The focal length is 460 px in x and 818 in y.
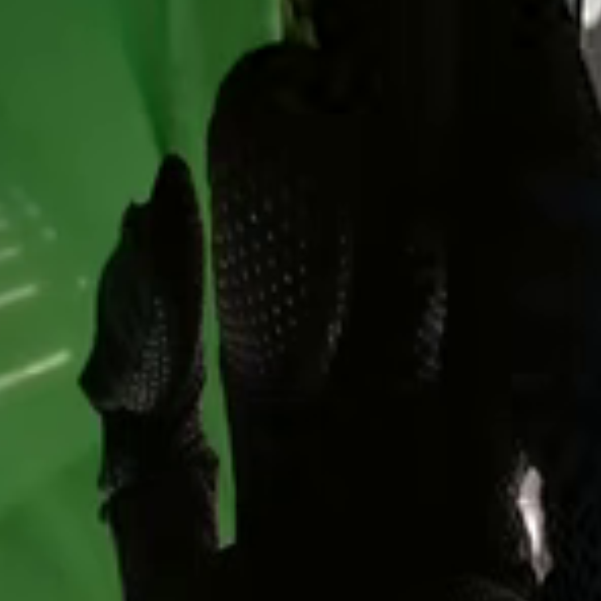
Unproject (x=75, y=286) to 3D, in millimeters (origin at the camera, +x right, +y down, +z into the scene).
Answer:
(-551, -20, 1145)

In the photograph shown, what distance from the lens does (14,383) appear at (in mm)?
1082

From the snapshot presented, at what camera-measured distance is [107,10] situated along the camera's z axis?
1129 millimetres

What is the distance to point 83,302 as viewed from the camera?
1.16 meters

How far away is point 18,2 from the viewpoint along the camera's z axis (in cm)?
102.1

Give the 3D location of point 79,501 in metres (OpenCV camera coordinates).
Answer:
(-0.569, 0.291, 1.200)

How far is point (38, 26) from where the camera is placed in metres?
1.05

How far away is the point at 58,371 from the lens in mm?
1141

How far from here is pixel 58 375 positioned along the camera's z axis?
1.14 meters

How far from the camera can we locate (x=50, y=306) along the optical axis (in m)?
1.12

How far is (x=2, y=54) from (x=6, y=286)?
28.4 cm

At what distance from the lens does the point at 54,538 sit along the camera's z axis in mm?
1170

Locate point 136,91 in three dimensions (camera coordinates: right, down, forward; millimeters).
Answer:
(-417, -299, 1185)
